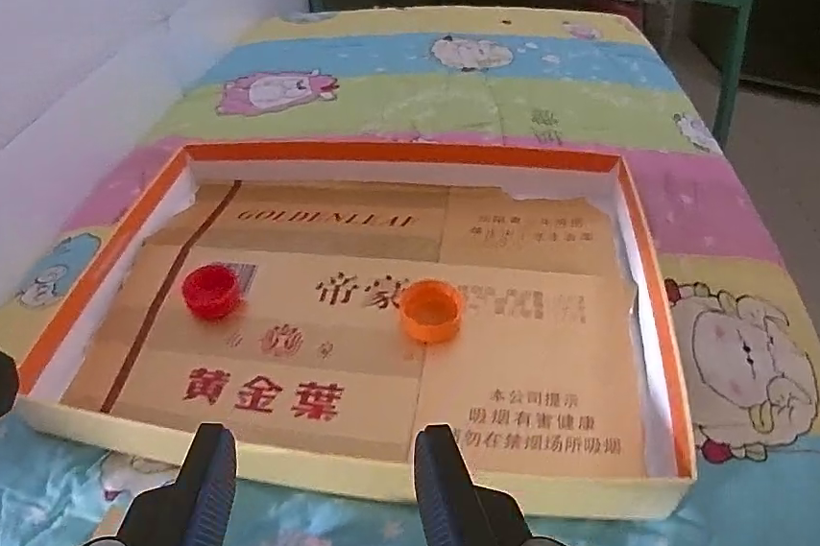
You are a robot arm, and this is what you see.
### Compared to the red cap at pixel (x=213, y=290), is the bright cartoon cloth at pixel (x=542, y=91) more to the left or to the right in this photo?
right

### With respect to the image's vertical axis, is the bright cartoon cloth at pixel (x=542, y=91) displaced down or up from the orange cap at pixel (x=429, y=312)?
up

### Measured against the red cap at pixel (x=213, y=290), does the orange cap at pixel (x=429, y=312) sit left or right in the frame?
right

